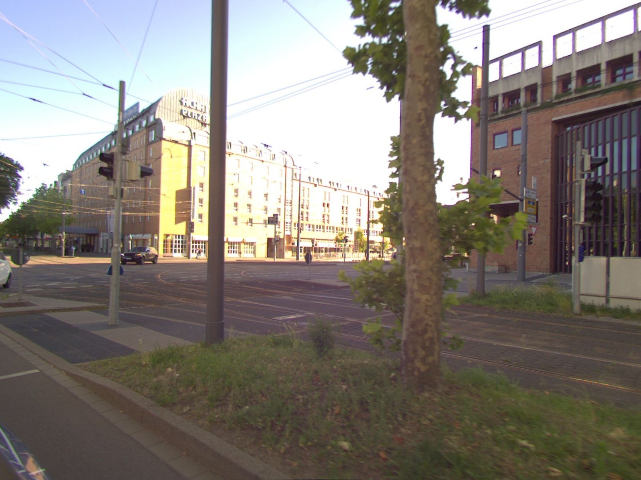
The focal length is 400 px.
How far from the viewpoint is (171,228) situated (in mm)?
67708

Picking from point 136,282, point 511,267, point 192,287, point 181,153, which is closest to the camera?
point 192,287

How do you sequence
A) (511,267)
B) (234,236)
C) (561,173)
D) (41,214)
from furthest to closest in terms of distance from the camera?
(234,236)
(41,214)
(511,267)
(561,173)

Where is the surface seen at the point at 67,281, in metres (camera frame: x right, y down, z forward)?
(-11.46, 1.80, 18.15)

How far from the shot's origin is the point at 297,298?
12.9 m

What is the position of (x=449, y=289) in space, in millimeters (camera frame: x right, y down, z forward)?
(5405, 1997, 16773)

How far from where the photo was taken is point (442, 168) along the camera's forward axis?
3.24 meters

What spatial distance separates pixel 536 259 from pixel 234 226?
183 ft

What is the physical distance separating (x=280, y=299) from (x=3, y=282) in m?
10.3

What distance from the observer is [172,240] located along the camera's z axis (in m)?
79.8

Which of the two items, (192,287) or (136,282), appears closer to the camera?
(192,287)

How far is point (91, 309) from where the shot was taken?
9.49m

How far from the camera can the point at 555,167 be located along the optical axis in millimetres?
34145

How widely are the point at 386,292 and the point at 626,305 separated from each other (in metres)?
7.09

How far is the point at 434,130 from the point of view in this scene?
3.18 metres

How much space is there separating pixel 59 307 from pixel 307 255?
12.1 m

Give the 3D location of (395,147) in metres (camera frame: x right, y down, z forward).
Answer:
(0.74, -0.90, 3.96)

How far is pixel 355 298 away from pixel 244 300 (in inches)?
143

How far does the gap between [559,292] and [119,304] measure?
513 inches

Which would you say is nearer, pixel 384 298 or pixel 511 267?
pixel 384 298

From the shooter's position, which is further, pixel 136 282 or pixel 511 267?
pixel 511 267

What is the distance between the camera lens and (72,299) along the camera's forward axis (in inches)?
459

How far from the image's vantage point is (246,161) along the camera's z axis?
7997 centimetres
